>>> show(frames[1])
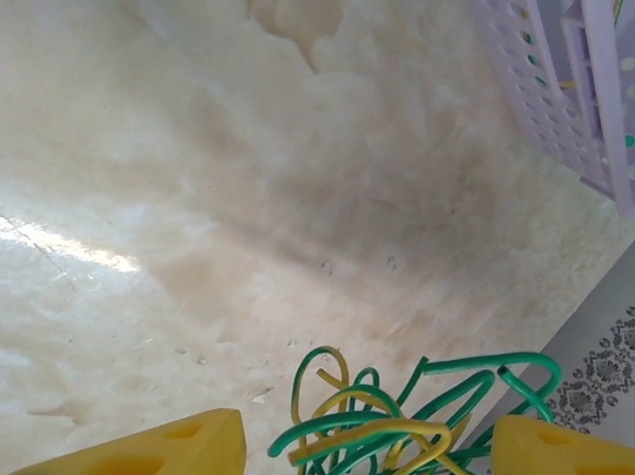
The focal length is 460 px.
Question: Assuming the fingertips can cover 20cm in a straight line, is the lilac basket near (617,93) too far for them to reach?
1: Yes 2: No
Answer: 2: No

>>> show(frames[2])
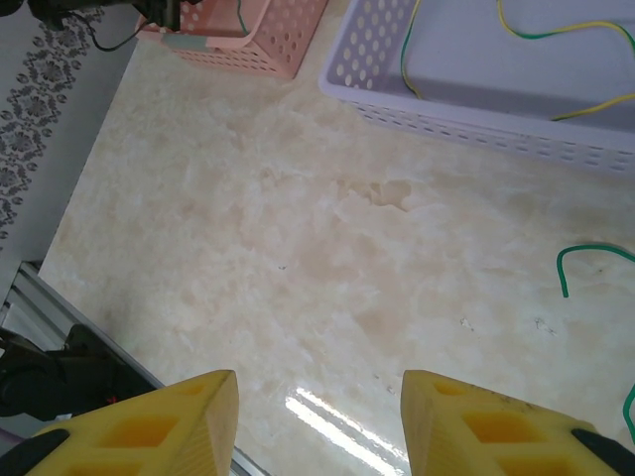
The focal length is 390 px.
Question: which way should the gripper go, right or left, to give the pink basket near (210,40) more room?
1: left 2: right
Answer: 2: right

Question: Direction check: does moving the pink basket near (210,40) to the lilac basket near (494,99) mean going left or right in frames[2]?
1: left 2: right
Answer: 2: right

